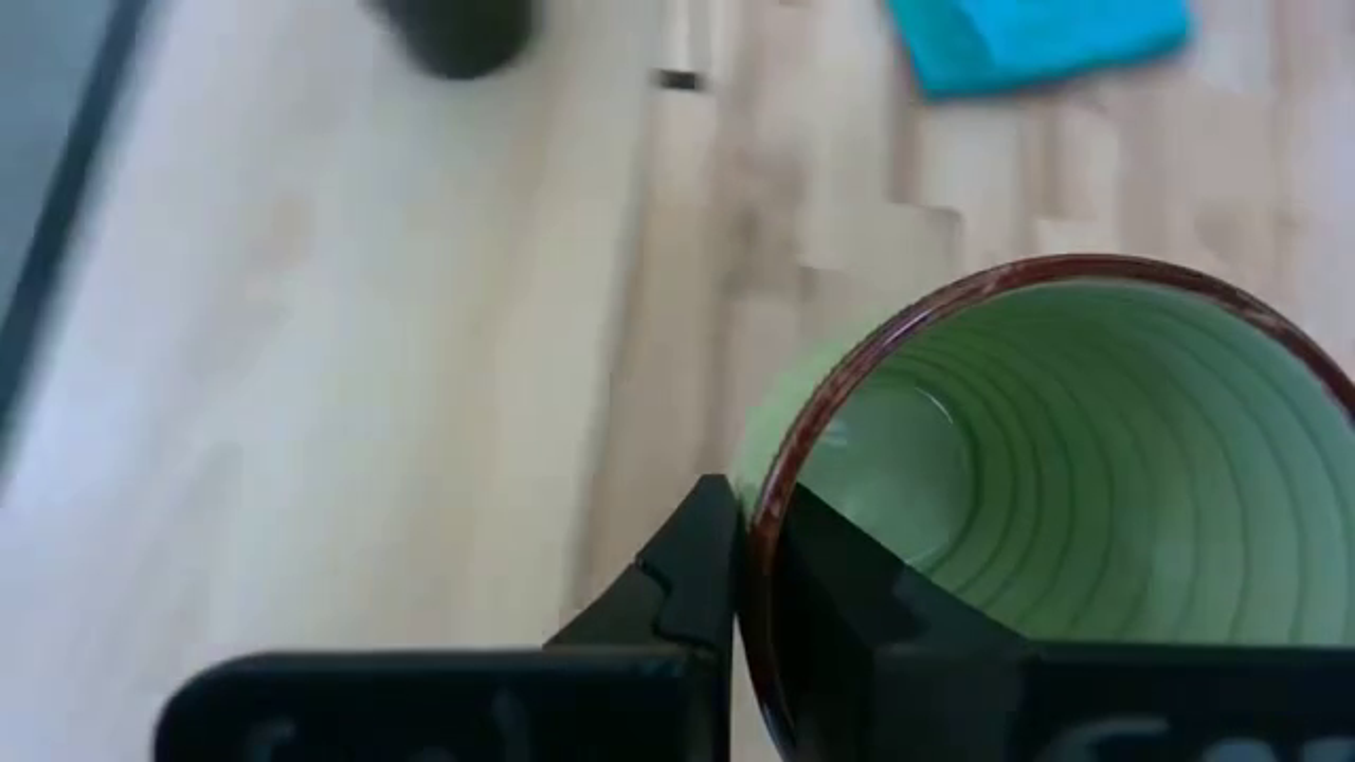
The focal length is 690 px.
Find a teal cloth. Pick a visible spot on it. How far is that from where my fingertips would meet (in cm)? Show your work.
Where the fingertips would meet: at (747, 508), depth ≈ 11.0 cm
Teal cloth: at (989, 45), depth ≈ 39.3 cm
Ahead = object depth - fingertip depth = 39.3 - 11.0 = 28.3 cm
Right of the fingertips ≈ 16.7 cm
Down from the fingertips ≈ -21.7 cm
Total distance = sqrt(ahead^2 + right^2 + down^2) = sqrt(28.3^2 + 16.7^2 + (-21.7)^2) = 39.4 cm
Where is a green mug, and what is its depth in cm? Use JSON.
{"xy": [1074, 434], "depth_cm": 13.0}
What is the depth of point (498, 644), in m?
0.21
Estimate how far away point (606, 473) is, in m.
0.37
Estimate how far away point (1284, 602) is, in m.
0.10
